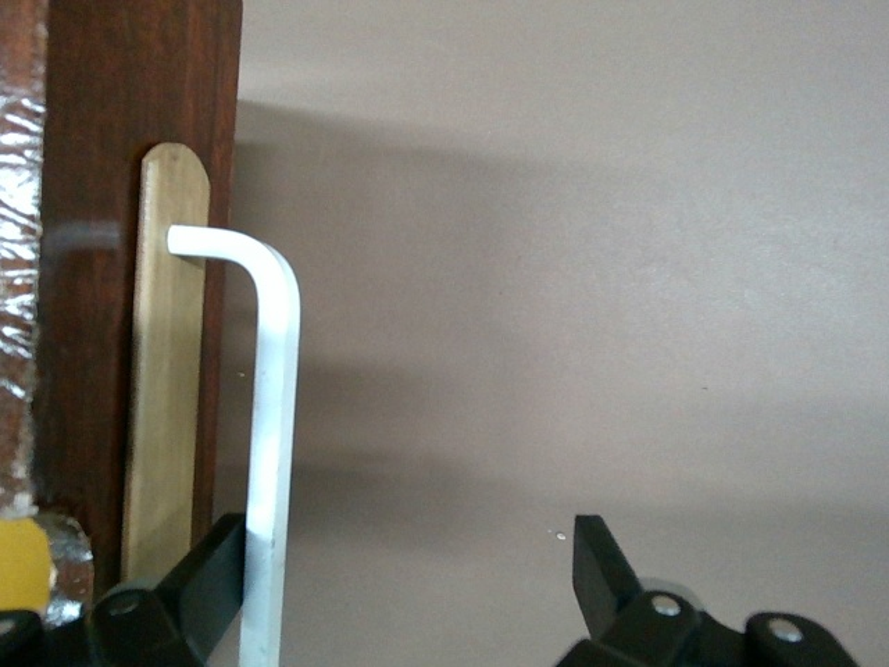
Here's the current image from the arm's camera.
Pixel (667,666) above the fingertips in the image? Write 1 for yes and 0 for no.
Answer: 0
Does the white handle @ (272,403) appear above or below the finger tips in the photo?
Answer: above
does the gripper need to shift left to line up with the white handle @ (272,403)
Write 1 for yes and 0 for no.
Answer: 1
